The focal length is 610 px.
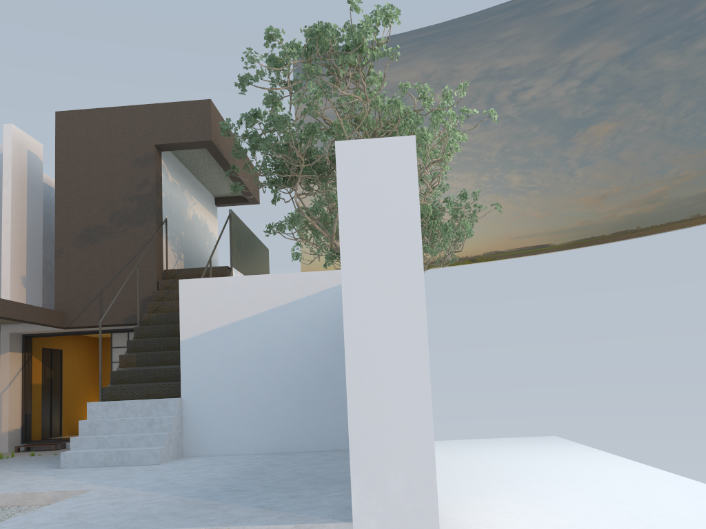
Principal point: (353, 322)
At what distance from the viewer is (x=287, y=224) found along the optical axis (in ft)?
37.2

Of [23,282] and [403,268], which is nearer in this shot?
[403,268]

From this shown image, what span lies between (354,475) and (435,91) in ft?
67.7

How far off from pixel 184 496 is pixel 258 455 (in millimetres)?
2729

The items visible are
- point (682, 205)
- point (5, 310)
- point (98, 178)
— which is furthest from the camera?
point (682, 205)

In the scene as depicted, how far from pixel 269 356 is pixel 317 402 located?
2.74 ft

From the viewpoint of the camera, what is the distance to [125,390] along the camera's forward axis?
791 centimetres

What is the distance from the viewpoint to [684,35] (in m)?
17.2

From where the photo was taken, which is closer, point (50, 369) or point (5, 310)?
point (5, 310)

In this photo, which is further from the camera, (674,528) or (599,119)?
(599,119)

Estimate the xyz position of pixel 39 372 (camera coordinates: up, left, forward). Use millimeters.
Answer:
(-935, 5820, 11306)

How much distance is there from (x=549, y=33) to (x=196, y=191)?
1403 centimetres

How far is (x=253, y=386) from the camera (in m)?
7.62

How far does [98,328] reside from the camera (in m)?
10.5

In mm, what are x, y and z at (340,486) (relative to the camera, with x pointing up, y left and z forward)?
(-1277, 99, 4716)

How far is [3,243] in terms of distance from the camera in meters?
10.7

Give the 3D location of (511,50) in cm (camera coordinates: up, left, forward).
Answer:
(921, -539, 2064)

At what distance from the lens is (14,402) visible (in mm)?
10504

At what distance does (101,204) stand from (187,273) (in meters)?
1.86

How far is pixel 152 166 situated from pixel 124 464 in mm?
5507

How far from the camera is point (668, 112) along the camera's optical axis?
17.5 meters

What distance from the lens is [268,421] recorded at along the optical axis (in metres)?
7.56

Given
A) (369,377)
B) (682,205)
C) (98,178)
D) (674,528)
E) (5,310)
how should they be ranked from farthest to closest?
(682,205), (98,178), (5,310), (674,528), (369,377)
